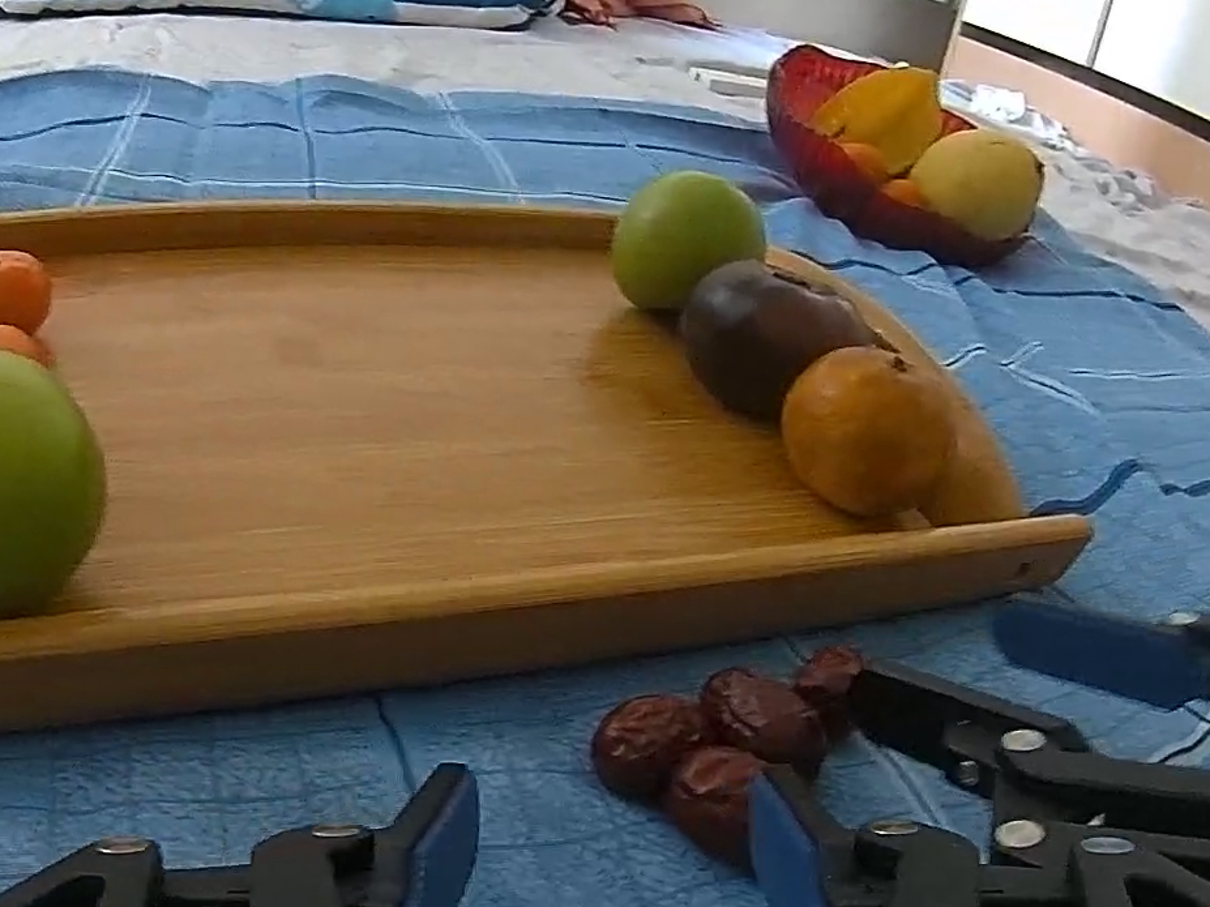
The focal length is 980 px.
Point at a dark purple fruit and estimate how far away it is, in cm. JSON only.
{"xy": [752, 329], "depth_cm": 30.5}
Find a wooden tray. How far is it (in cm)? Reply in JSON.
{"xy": [397, 441], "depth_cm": 27.3}
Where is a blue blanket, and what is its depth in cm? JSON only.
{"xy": [1129, 383], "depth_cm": 48.2}
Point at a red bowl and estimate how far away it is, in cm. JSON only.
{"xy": [809, 76], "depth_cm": 63.8}
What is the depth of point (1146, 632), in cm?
19.2
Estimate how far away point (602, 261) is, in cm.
41.7
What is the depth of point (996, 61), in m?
1.537
